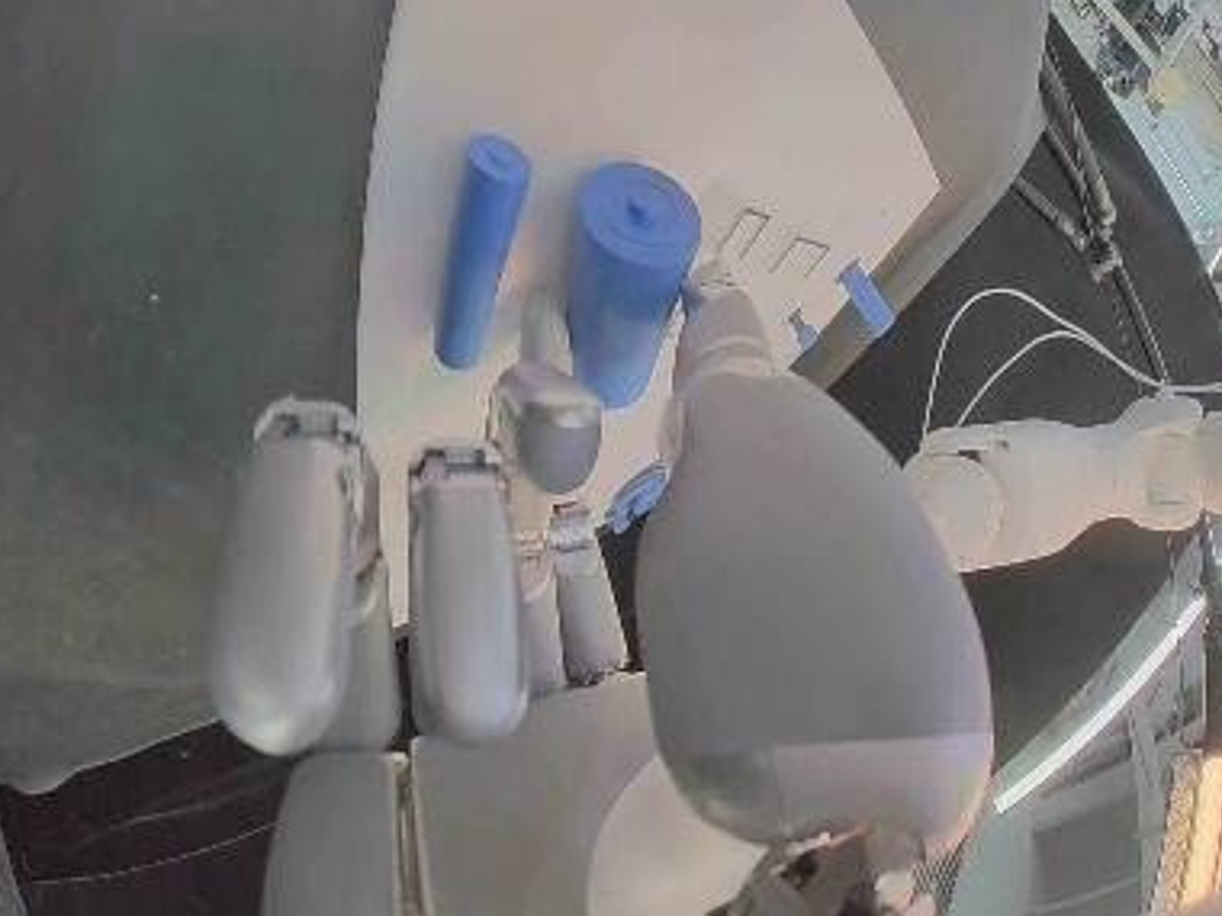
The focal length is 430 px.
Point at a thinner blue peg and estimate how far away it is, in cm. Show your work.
Position in the image: (483, 249)
Endpoints: (462, 371), (502, 140)
Apparent span = sqrt((502 - 462)^2 + (371 - 140)^2) = 234 px
Real span: about 5.0 cm
Distance from the camera = focal length * real span / apparent span = 430 * 5.0 / 234 = 9.2 cm
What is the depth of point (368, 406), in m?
0.118
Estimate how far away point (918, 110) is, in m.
0.175
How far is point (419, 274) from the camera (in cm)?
9.7
